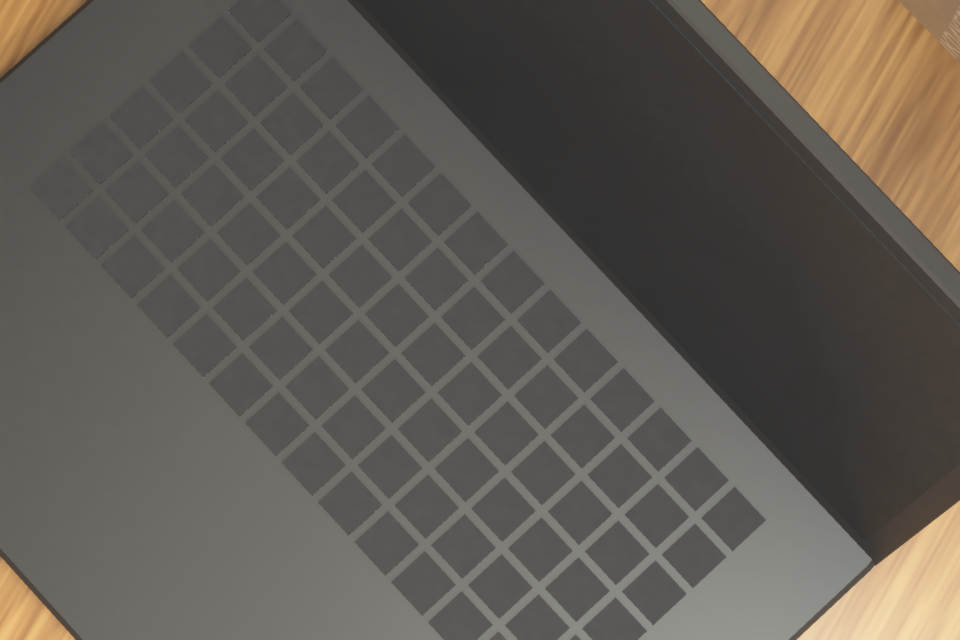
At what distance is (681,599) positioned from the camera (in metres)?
1.156

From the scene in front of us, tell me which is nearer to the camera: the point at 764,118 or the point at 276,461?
the point at 764,118

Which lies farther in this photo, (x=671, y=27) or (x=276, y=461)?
(x=276, y=461)

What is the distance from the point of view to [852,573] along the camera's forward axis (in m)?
1.157

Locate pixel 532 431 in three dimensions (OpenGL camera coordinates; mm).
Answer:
(18, -39, -1163)

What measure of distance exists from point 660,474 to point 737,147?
0.186m

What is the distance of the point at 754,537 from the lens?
1.159 meters

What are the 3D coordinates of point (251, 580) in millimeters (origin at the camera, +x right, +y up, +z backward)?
(-80, -91, -1157)

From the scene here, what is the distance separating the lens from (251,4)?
1185 mm

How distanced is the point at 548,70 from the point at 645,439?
0.494 feet

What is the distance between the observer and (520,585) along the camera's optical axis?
3.793ft

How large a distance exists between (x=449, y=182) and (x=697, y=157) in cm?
15.8

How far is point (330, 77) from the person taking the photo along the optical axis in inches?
46.50

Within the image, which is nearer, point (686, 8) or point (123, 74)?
point (686, 8)

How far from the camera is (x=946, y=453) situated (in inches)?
41.12

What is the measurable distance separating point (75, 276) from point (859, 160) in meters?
0.283

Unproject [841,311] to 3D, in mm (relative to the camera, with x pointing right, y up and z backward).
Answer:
(113, 3, -1033)

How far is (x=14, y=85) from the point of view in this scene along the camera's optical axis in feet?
3.878

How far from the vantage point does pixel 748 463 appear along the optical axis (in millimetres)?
1163

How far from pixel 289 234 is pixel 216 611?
5.33 inches

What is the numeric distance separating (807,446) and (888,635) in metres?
0.083
